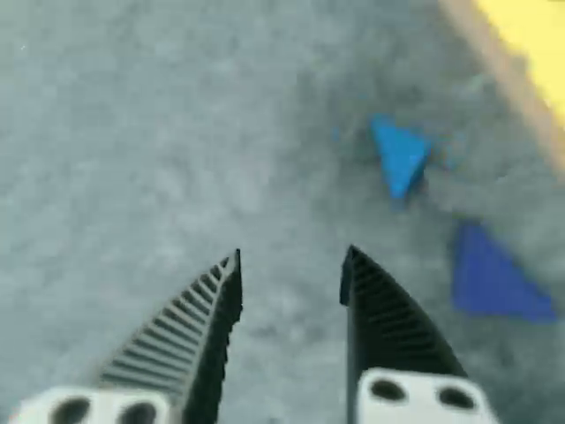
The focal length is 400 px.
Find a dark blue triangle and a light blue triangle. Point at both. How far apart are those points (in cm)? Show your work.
Dark blue triangle: at (490, 278), depth ≈ 19.7 cm
Light blue triangle: at (400, 154), depth ≈ 20.7 cm
Gap across the image ≈ 7.5 cm
Depth gap = 20.7 − 19.7 = 1.0 cm
Total distance = √(gap across the image² + depth gap²) = √(7.5² + 1.0²) = 7.6 cm
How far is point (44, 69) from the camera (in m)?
0.265
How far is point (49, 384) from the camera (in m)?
0.259
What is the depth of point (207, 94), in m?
0.240
